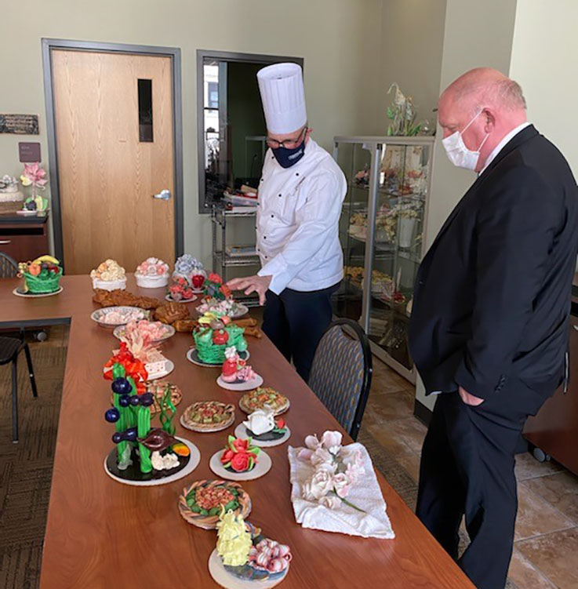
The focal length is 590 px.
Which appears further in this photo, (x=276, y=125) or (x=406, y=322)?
(x=406, y=322)

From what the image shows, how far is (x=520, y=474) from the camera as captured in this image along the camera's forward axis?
2.63m

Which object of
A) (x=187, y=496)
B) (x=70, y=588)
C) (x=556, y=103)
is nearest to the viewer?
(x=70, y=588)

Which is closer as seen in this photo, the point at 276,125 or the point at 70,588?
the point at 70,588

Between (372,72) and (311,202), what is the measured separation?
9.29 ft

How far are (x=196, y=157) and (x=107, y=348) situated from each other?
2.93 m

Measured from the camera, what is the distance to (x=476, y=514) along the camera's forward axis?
5.49 feet

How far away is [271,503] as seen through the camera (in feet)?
3.78

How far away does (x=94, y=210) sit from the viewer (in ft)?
14.7

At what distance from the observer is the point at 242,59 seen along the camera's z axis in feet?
14.7

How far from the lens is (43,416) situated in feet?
9.95

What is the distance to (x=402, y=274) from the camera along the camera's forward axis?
12.7ft

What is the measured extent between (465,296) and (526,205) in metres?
0.30

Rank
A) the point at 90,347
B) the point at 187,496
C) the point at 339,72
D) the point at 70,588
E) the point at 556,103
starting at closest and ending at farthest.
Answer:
1. the point at 70,588
2. the point at 187,496
3. the point at 90,347
4. the point at 556,103
5. the point at 339,72

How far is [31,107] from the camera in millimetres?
4160

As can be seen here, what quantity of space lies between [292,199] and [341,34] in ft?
8.97

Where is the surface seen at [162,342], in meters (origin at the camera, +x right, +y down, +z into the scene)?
(-0.43, 0.16, 1.99)

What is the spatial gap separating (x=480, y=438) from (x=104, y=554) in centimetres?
108

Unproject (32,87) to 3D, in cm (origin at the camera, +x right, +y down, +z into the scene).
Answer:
(-180, -145, 413)

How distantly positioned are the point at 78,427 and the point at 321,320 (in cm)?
137

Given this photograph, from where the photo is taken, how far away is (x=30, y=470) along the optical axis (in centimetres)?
254

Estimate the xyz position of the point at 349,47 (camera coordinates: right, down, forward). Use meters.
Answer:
(0.48, -1.98, 4.71)

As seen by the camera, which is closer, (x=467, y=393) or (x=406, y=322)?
(x=467, y=393)
